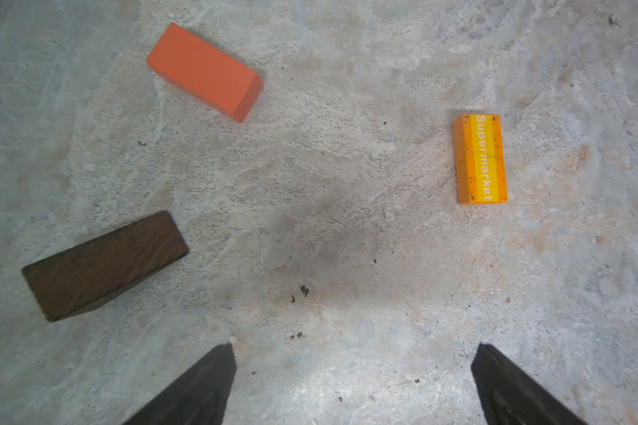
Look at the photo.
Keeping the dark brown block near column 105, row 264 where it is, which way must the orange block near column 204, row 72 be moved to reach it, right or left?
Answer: left
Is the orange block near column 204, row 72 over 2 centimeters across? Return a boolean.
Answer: true
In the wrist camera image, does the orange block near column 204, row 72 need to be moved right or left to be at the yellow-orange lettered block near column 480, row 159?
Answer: right
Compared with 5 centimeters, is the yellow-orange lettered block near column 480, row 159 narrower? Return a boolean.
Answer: true
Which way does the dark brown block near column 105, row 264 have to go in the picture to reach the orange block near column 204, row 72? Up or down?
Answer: up
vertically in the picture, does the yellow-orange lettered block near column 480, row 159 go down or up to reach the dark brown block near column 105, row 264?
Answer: down
